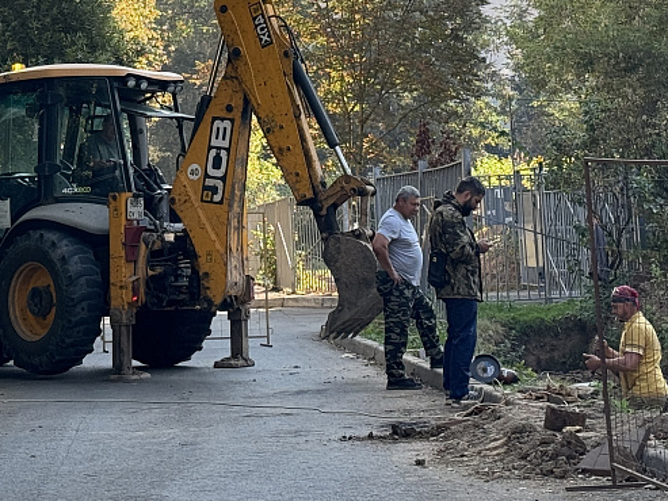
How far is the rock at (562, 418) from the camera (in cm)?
961.7
